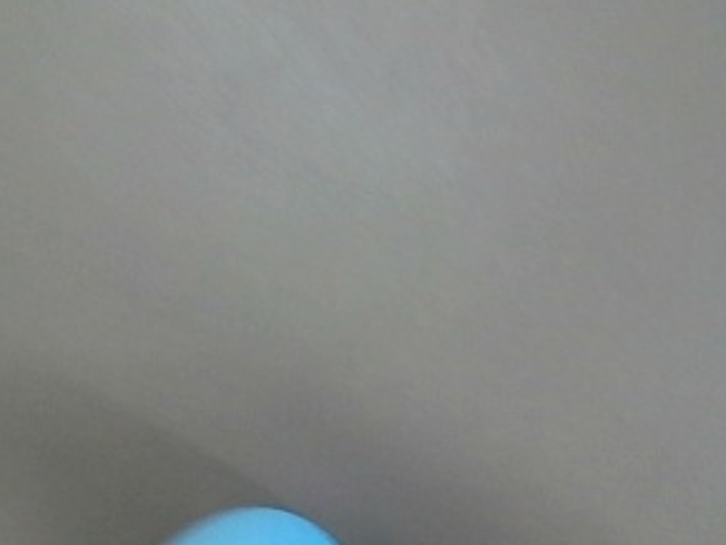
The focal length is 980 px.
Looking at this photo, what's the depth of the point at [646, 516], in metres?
0.32 metres
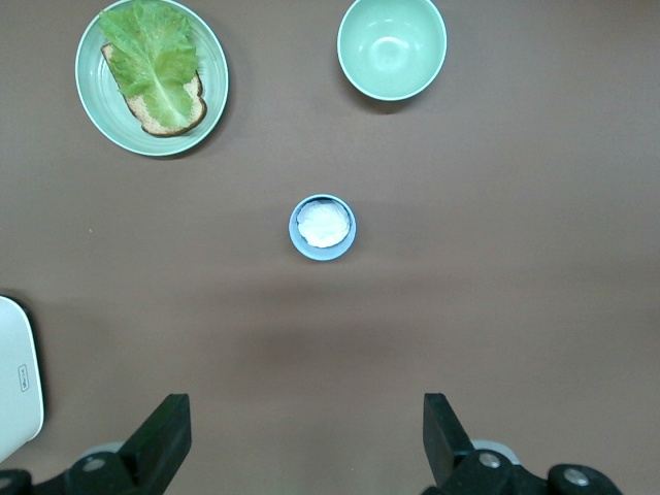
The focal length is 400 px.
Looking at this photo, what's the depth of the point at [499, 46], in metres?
0.54 metres
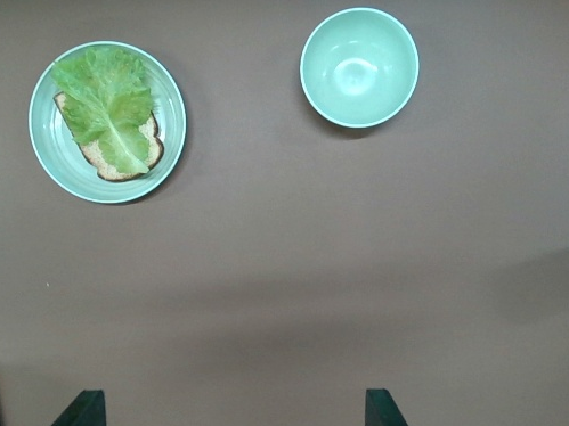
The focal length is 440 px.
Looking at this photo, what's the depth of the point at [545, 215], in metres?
0.58 metres
